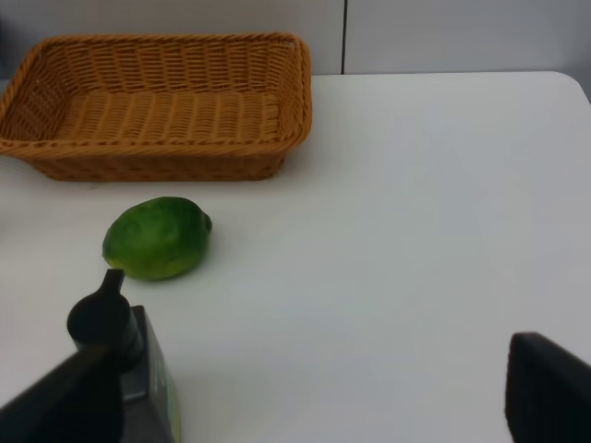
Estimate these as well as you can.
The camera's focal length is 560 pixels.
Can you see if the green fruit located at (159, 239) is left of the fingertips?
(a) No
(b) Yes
b
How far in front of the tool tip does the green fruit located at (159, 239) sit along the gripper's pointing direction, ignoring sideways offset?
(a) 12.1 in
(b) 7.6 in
a
